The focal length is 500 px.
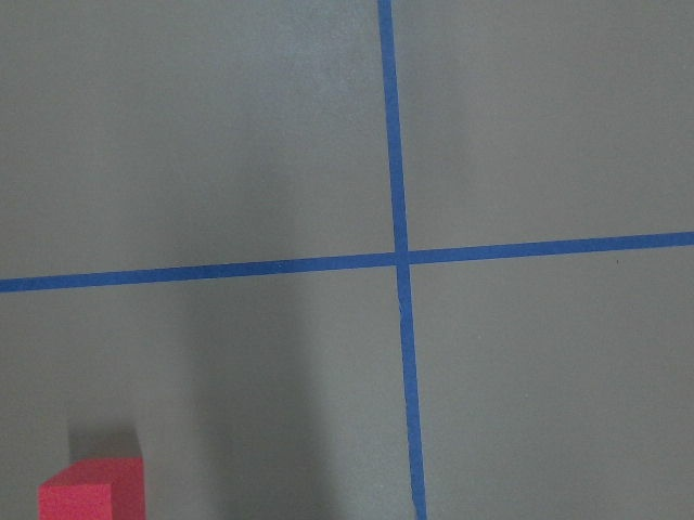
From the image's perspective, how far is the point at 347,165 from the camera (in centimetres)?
38.4

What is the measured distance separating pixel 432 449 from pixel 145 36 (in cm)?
38.6

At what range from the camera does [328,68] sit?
38.5 centimetres

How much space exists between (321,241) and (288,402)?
4.96 inches

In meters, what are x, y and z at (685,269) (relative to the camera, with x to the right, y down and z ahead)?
(0.258, 0.008, 0.379)

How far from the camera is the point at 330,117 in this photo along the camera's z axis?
38.4cm

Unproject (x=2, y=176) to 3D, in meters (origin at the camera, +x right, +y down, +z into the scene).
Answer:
(-0.267, -0.064, 0.386)

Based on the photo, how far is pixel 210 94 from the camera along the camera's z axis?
0.385 m

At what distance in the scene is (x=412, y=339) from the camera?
382 millimetres

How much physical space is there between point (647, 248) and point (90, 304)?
0.429 metres

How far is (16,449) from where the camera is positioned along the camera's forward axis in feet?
1.258

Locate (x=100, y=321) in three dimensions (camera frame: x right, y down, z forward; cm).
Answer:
(-19.0, 4.9, 38.4)

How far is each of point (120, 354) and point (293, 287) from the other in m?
0.142

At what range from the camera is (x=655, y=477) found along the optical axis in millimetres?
378

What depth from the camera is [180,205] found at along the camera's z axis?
1.262 feet

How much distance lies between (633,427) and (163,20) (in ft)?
1.566

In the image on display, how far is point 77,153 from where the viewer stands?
15.20 inches

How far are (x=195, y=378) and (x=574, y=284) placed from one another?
29.8cm
